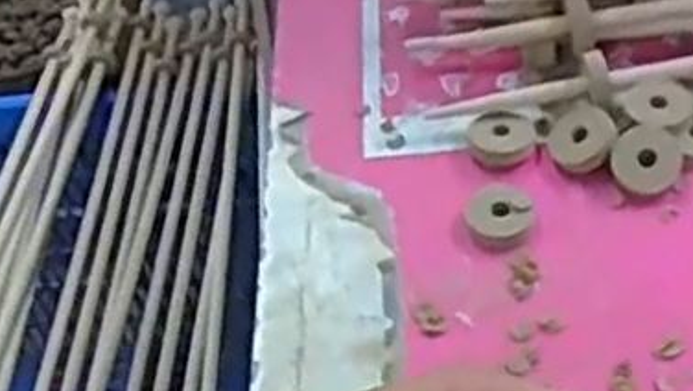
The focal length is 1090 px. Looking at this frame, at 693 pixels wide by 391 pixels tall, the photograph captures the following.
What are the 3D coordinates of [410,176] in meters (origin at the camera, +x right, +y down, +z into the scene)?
(0.034, -0.010, 0.573)

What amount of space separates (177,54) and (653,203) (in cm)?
59.6

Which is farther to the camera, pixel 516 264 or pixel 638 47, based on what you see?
pixel 638 47

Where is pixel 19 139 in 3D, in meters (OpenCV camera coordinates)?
(-0.285, -0.049, 1.014)

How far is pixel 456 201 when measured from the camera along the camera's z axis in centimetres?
55.3

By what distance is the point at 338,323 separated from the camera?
0.514m

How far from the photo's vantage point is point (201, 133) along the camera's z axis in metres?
0.977

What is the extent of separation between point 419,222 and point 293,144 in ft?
0.280

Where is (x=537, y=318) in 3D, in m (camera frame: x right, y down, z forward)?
(0.088, 0.057, 0.497)

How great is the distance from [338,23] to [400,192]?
15.3 centimetres

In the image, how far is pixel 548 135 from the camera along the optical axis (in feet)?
1.853

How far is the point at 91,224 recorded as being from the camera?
0.972m

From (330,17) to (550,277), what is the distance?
248 millimetres

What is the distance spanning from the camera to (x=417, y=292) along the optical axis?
520mm

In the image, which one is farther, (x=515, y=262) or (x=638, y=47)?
(x=638, y=47)

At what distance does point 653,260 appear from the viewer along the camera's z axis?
1.659 ft

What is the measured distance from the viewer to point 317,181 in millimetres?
573

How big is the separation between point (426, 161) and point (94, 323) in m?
0.418

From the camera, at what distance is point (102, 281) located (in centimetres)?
92.6

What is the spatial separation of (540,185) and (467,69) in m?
0.092
